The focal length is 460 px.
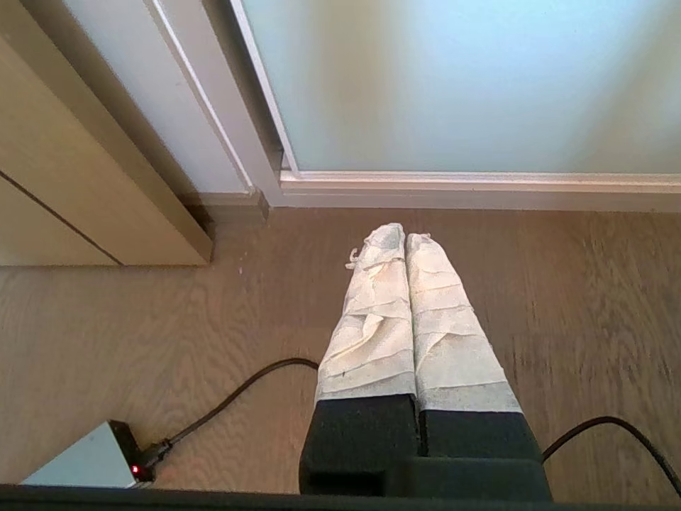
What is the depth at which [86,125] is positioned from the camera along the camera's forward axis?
0.483 metres

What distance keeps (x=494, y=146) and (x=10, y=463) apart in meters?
0.871

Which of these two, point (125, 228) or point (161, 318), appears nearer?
point (125, 228)

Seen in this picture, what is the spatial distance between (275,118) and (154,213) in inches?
8.34

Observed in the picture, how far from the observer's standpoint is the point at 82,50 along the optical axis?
0.529 m

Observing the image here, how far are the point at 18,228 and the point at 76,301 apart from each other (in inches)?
6.60

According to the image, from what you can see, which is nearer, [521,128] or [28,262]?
[521,128]

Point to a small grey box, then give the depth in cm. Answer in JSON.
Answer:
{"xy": [90, 457], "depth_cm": 64.2}

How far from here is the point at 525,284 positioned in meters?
0.749

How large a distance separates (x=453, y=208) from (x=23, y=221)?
2.219 ft

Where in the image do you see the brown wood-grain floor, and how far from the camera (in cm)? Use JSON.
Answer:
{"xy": [647, 320], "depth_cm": 70.4}

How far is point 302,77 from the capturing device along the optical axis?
0.598 m

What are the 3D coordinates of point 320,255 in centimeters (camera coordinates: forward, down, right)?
(80.8, 0.1, -3.4)

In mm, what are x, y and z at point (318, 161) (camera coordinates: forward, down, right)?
(765, -154, -34)

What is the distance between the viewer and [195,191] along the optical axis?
79.4cm

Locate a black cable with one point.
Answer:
(235, 393)

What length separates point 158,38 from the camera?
1.671 feet

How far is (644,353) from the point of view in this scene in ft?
2.241

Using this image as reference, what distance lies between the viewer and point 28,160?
21.16 inches

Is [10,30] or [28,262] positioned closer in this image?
[10,30]
